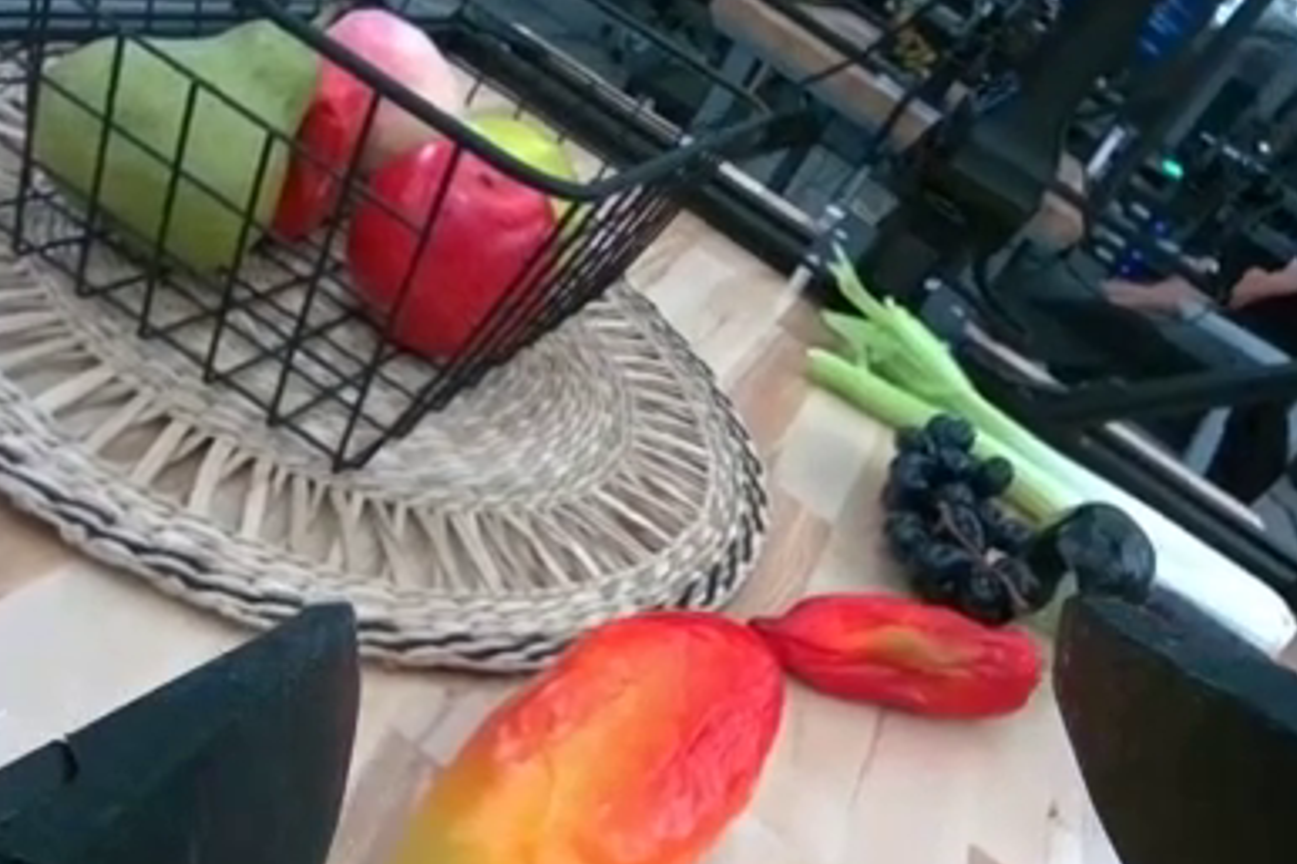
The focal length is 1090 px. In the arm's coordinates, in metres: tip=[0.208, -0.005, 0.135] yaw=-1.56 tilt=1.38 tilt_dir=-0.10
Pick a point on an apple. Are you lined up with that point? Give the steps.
Apple: pixel (445, 297)
Where the gripper would land if it went straight down: below the image
Gap right in the image ≈ -0.020 m
Gap up in the image ≈ 0.283 m
Image right, in the arm's axes = (cos(yaw), sin(yaw)) = (cos(-1.56), sin(-1.56)) = (0.011, -1.000)
Image up, in the arm's axes = (-sin(yaw), cos(yaw)) = (1.000, 0.011)
Move = gap right · image right + gap up · image up = -0.020 · (0.011, -1.000) + 0.283 · (1.000, 0.011) = (0.283, 0.023) m
Target = tip + move = (0.208, -0.005) + (0.283, 0.023) = (0.491, 0.018) m
Length of the move = √(0.283² + 0.023²) = 0.284 m
Lined up (within 0.02 m)? 0.284 ≥ 0.02, so no
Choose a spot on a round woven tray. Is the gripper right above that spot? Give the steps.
Round woven tray: pixel (566, 512)
Where the gripper would land if it went straight down: below the image
Gap right in the image ≈ 0.051 m
Gap up in the image ≈ 0.239 m
Image right, in the arm's axes = (cos(yaw), sin(yaw)) = (cos(-1.56), sin(-1.56)) = (0.011, -1.000)
Image up, in the arm's axes = (-sin(yaw), cos(yaw)) = (1.000, 0.011)
Move = gap right · image right + gap up · image up = 0.051 · (0.011, -1.000) + 0.239 · (1.000, 0.011) = (0.240, -0.048) m
Target = tip + move = (0.208, -0.005) + (0.240, -0.048) = (0.448, -0.053) m
Length of the move = √(0.240² + (-0.048)²) = 0.245 m
Lined up (within 0.02 m)? 0.245 ≥ 0.02, so no
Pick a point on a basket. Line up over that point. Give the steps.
Basket: pixel (347, 314)
Where the gripper would land if it went straight down: below the image
Gap right in the image ≈ -0.049 m
Gap up in the image ≈ 0.299 m
Image right, in the arm's axes = (cos(yaw), sin(yaw)) = (cos(-1.56), sin(-1.56)) = (0.011, -1.000)
Image up, in the arm's axes = (-sin(yaw), cos(yaw)) = (1.000, 0.011)
Move = gap right · image right + gap up · image up = -0.049 · (0.011, -1.000) + 0.299 · (1.000, 0.011) = (0.298, 0.052) m
Target = tip + move = (0.208, -0.005) + (0.298, 0.052) = (0.506, 0.047) m
Length of the move = √(0.298² + 0.052²) = 0.303 m
Lined up to begin with (within 0.02 m)? 0.303 ≥ 0.02, so no
